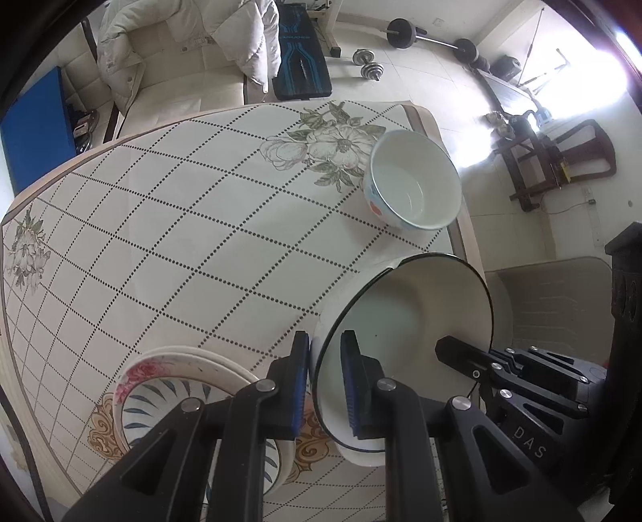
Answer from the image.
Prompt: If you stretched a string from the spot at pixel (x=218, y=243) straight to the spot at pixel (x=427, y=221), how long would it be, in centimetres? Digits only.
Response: 23.3

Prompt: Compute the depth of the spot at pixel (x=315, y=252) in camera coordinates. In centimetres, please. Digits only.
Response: 25.4

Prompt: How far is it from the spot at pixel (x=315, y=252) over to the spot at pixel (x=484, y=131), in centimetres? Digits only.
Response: 188.6

